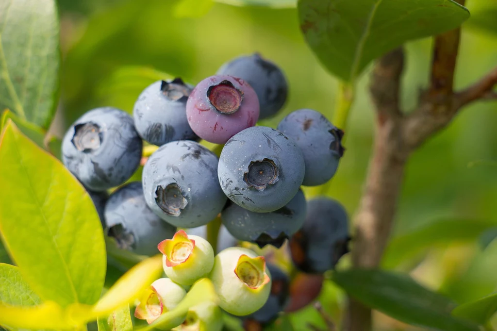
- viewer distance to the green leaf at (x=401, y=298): 0.177 m
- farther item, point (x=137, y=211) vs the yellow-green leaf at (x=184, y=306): point (x=137, y=211)
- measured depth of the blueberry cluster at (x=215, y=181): 0.135 m
